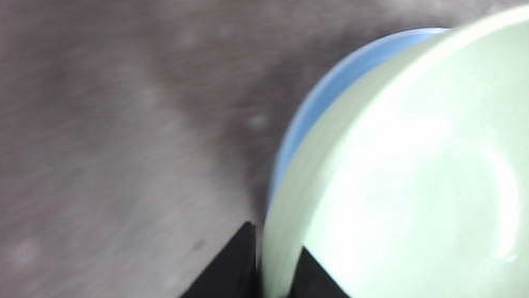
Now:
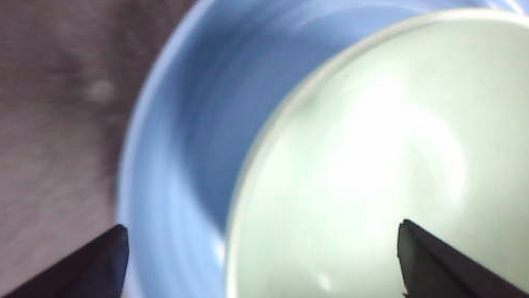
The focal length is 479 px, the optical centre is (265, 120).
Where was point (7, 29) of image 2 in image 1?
[210, 76]
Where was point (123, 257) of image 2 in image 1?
on the gripper
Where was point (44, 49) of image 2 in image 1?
[228, 91]
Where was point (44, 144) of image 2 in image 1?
[218, 150]
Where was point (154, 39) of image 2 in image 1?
[292, 94]
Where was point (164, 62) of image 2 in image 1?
[309, 101]
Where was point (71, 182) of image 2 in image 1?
[229, 178]
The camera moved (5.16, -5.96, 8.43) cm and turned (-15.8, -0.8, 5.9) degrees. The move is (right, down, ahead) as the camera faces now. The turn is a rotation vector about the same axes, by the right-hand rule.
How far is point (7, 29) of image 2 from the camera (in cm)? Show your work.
Same point in image 1: (210, 76)
Lens distortion: small
Without the rotation = (210, 76) rotated by (15.8, 0.8, -5.9) degrees = (202, -58)
Parallax in x = 202 − 7 = 195 px
Pixels from centre = 202 − 265 = -63 px
Depth = (focal length × move right − pixels from centre × move ahead) / parallax = (479 × 5.16 − (-63) × 8.43) / 195 = (2471.64 − (-531.09)) / 195 = 3002.73 / 195 = 15.4 cm
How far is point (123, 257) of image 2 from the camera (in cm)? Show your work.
Same point in image 1: it moves with the camera, so can't triangulate
Depth by eye ≈ 11.9 cm
